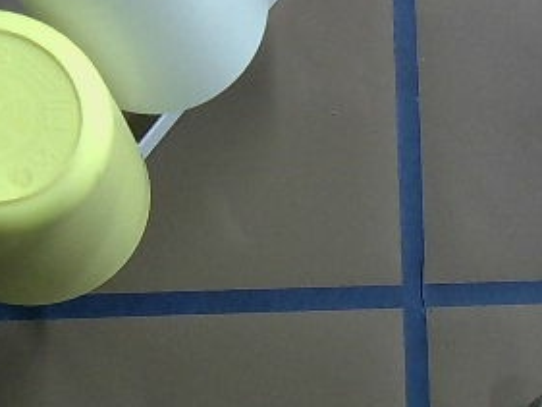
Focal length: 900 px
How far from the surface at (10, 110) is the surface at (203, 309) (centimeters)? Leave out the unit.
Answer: 16.2
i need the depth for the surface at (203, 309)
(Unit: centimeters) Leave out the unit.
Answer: 37.9
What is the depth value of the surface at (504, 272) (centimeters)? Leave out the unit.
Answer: 36.9
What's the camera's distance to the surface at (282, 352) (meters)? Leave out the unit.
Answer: 0.372
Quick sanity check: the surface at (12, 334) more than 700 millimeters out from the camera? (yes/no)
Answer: no
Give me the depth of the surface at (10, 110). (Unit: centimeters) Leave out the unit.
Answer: 23.5
